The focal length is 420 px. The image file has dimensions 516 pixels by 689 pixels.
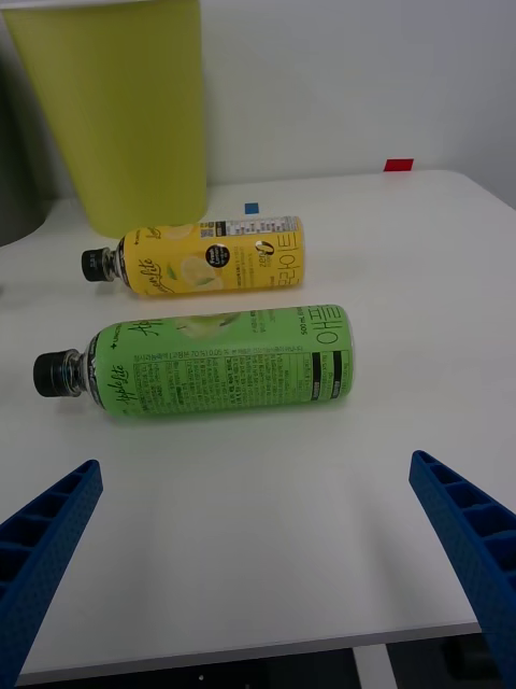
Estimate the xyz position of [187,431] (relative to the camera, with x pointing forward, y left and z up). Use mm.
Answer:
(281, 46, -57)

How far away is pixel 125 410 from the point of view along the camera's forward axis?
0.266m

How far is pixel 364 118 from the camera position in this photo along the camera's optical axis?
0.610 metres

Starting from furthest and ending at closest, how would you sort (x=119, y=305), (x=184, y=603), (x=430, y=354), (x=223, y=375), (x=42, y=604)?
(x=119, y=305)
(x=430, y=354)
(x=223, y=375)
(x=184, y=603)
(x=42, y=604)

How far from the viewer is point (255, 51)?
54.9cm

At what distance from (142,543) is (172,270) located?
0.229m

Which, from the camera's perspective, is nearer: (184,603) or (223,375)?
(184,603)

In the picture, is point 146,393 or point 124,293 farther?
point 124,293

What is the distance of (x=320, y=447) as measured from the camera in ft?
0.872

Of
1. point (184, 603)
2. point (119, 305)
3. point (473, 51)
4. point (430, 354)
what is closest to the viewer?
point (184, 603)

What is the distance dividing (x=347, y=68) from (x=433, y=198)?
0.697 ft

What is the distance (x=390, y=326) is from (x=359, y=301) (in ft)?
0.143

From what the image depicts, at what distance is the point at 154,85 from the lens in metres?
0.413

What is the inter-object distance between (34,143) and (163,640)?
63.0cm

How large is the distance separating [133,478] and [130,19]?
38.7 centimetres

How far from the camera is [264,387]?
0.259 m

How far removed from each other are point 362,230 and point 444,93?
27.7cm

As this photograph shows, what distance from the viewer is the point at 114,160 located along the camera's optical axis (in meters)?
0.451

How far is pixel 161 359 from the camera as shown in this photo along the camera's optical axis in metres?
0.253

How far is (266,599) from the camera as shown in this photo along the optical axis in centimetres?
20.0

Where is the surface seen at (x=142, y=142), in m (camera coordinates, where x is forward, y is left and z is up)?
(0.443, 0.121, 0.214)

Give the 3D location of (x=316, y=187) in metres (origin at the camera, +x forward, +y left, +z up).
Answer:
(0.622, -0.089, 0.232)

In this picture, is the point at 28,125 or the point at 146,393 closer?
the point at 146,393
